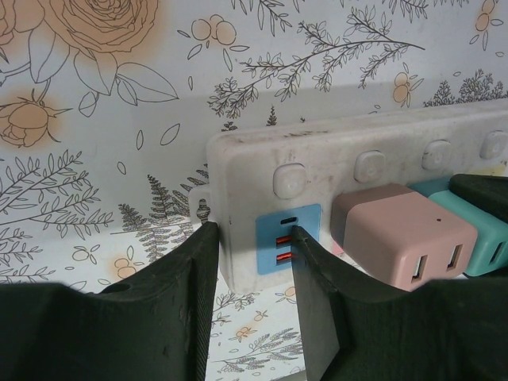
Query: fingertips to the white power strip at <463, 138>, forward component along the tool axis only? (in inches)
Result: 1.8 in
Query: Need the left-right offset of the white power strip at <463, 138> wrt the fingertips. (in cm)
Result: Right: 11.1 cm
